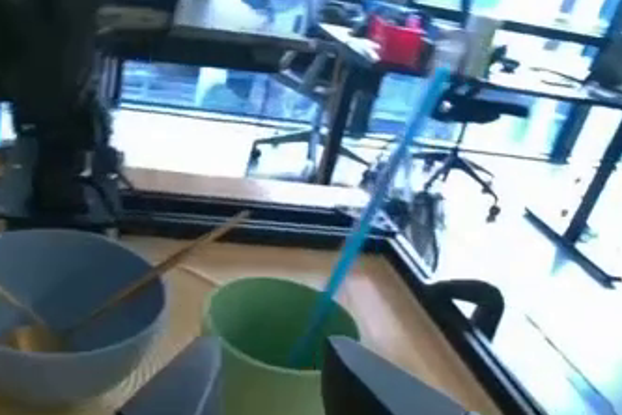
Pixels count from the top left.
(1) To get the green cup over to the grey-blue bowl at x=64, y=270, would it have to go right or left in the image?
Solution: Left.
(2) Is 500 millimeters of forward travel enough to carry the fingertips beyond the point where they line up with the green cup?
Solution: Yes.
